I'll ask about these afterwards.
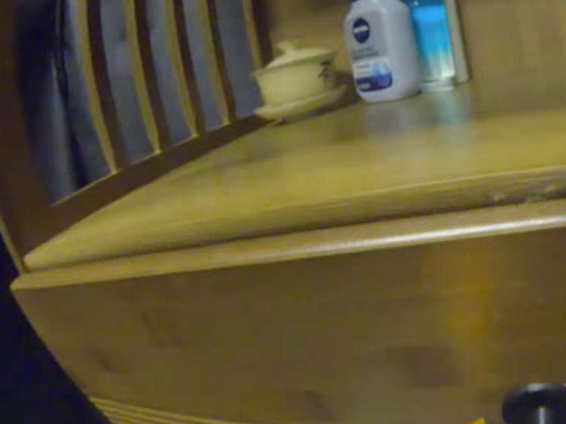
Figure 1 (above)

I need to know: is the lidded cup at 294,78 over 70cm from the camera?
no
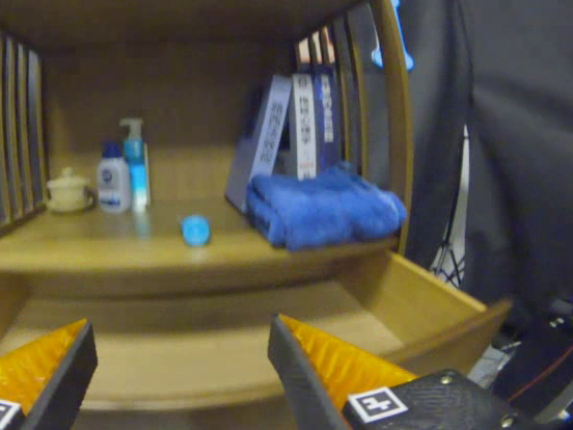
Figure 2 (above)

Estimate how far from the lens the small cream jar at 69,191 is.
49.7cm
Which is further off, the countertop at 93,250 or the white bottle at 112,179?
the white bottle
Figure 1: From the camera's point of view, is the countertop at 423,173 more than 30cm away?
no
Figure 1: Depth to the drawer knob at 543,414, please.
11.0cm
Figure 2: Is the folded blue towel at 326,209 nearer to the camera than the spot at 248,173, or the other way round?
the folded blue towel at 326,209
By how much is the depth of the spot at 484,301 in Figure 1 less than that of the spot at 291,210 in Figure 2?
25.7cm
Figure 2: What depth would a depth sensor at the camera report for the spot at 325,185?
47.0cm
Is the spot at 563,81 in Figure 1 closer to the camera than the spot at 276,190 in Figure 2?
yes
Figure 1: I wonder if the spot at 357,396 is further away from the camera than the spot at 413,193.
yes
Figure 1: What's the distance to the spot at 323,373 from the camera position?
14.9cm
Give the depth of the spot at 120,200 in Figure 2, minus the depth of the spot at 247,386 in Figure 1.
36.3cm
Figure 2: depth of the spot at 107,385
25.7cm
